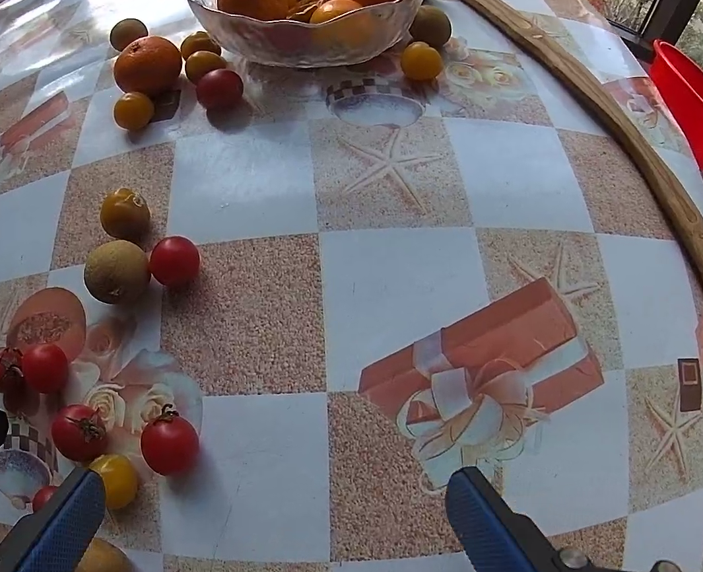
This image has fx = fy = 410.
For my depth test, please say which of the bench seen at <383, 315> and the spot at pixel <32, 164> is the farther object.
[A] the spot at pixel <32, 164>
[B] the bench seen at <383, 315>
[A] the spot at pixel <32, 164>
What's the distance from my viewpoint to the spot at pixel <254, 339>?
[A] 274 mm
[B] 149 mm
[B] 149 mm
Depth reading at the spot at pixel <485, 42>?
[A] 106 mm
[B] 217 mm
[B] 217 mm
